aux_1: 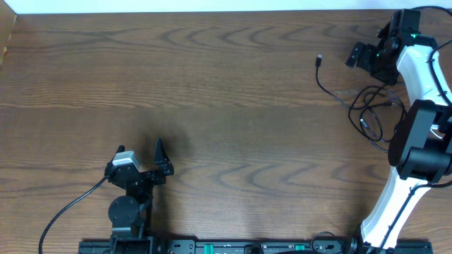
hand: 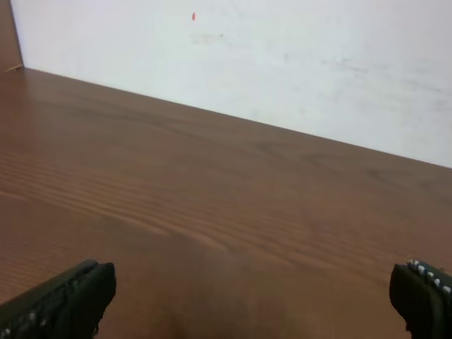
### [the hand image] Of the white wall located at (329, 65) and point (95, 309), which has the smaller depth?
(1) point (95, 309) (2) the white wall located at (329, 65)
(1)

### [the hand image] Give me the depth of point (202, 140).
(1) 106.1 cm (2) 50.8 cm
(2)

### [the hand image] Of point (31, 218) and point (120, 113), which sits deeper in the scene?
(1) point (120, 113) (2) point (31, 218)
(1)

